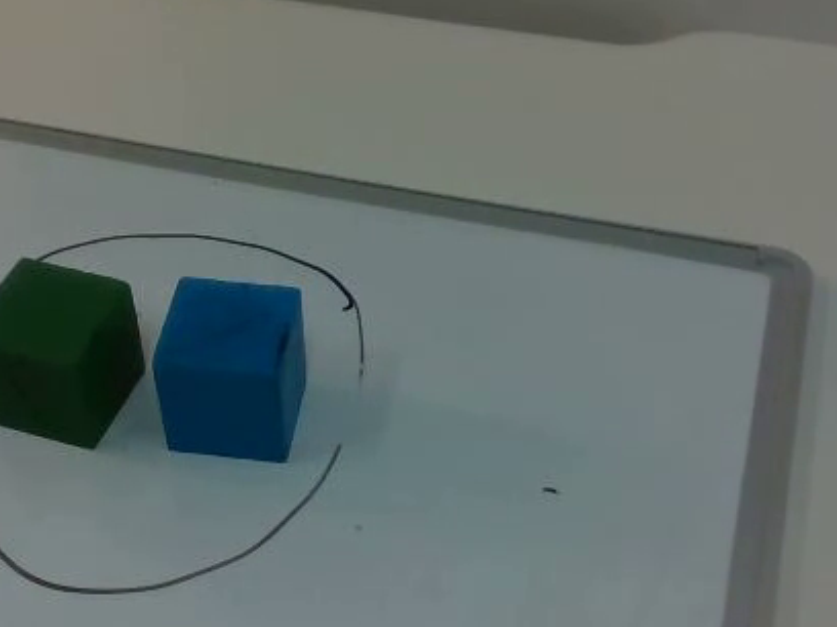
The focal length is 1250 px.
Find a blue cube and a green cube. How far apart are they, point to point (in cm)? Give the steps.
Blue cube: at (228, 359), depth ≈ 45.8 cm
Green cube: at (50, 343), depth ≈ 46.8 cm
Difference in the image plane ≈ 6.8 cm
Depth difference = 46.8 - 45.8 = 1.0 cm
Straight-line distance = sqrt(difference in the image plane^2 + depth difference^2) = sqrt(6.8^2 + 1.0^2) = 6.9 cm
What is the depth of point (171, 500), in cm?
48.0
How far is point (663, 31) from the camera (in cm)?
72.8
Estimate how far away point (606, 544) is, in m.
0.46
